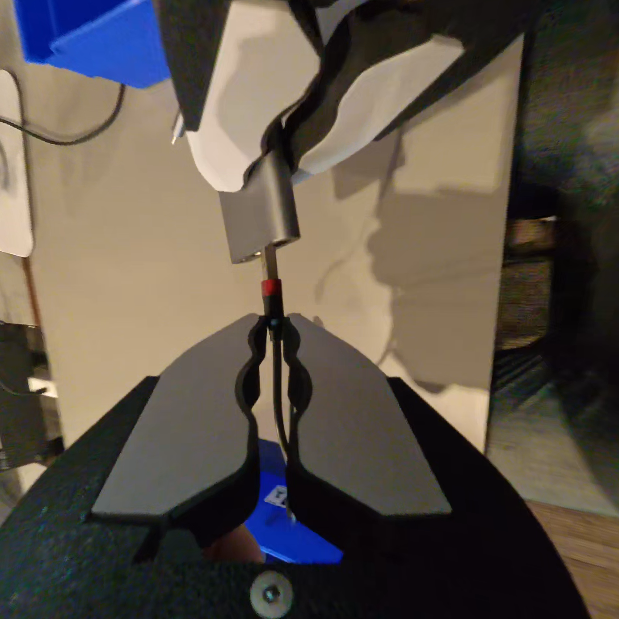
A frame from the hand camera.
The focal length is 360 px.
- distance from camera to point (x=456, y=507)?
- 63 mm.
- Please report the distance between the lens and point (x=20, y=30).
- 274 mm.
- What's the depth to point (x=12, y=502)?
- 2316 mm.
